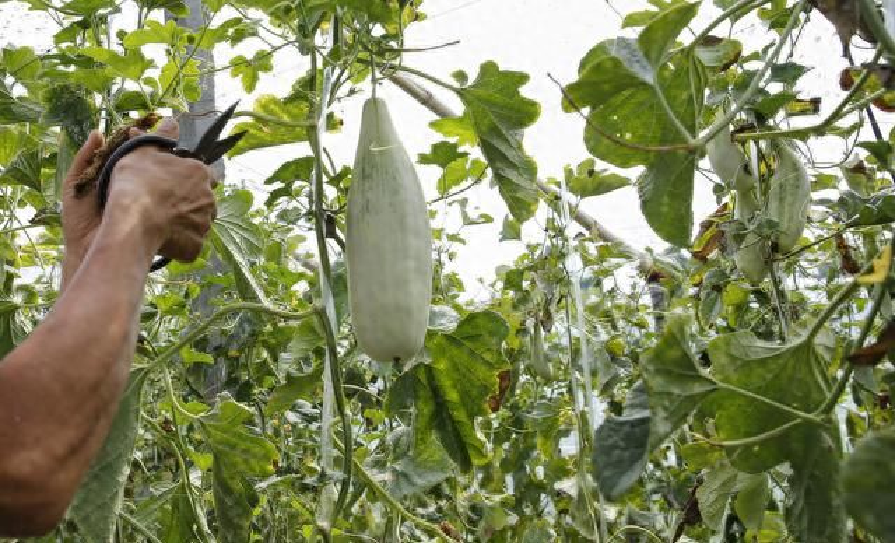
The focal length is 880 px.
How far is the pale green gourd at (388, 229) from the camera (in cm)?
95.0
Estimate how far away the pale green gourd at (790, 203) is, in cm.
113.2
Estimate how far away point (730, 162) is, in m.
1.17
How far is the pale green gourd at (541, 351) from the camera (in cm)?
175.9
